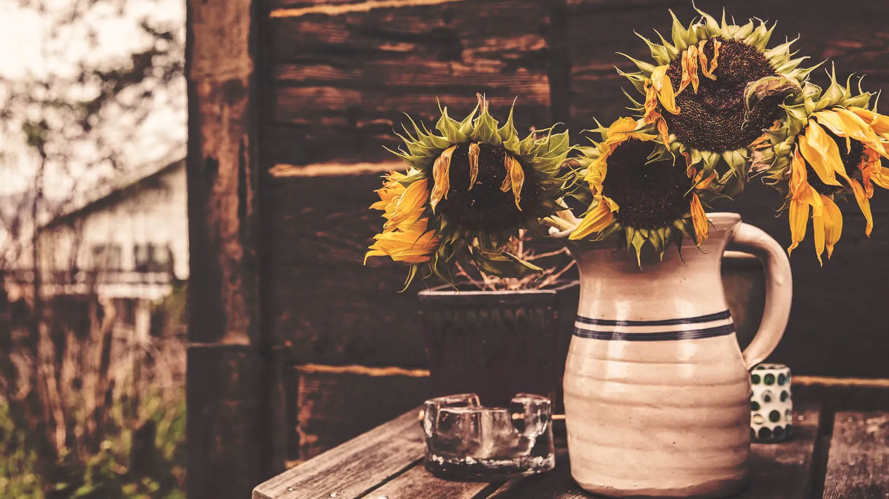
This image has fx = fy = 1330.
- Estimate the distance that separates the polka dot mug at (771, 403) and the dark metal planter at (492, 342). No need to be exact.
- 0.3 metres
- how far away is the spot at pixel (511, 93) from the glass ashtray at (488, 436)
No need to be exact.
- 0.5 metres
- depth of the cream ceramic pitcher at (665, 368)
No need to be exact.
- 1.1 metres
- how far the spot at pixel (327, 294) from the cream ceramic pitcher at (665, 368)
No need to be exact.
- 0.7 metres
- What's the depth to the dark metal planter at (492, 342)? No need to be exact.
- 1.3 metres
